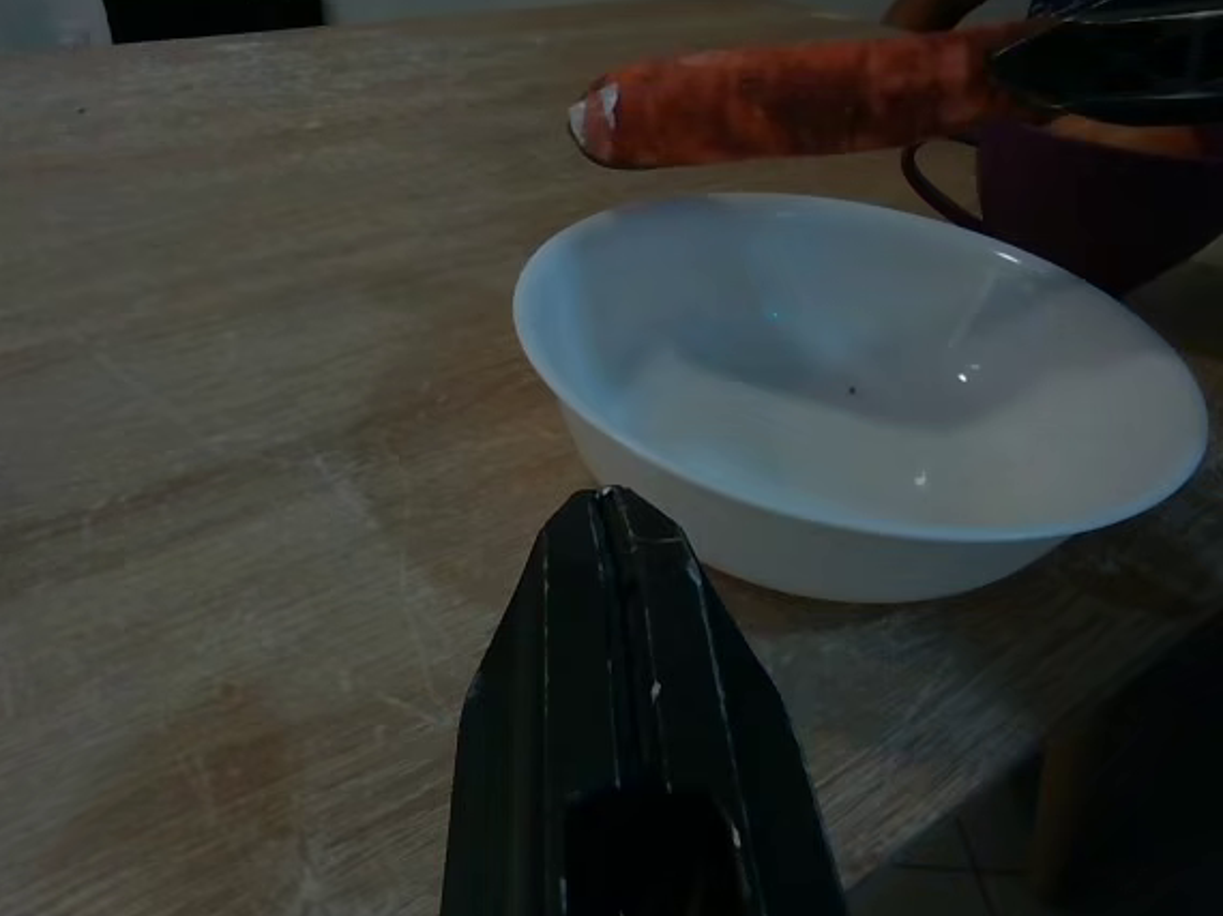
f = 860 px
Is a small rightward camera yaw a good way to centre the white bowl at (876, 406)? Yes.
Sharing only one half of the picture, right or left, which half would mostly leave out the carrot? Left.
